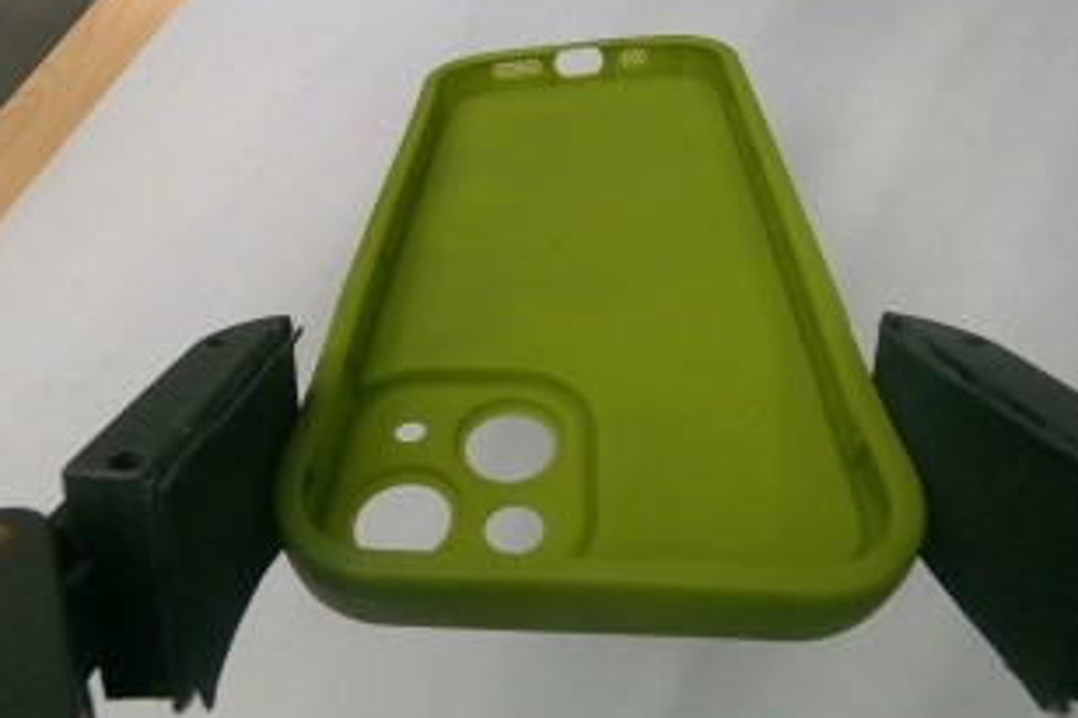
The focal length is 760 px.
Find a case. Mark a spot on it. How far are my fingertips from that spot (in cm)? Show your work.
Where the fingertips would meet: pixel (566, 365), depth ≈ 11.4 cm
Case: pixel (600, 355), depth ≈ 10.3 cm
Ahead = object depth − fingertip depth = 10.3 − 11.4 = -1.1 cm
Right of the fingertips ≈ 0.4 cm
Down from the fingertips ≈ -0.2 cm
Total distance = √(ahead² + right² + down²) = √((-1.1)² + 0.4² + (-0.2)²) = 1.2 cm
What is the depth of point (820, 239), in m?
0.23
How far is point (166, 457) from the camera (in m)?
0.07
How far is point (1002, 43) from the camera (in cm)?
24.0
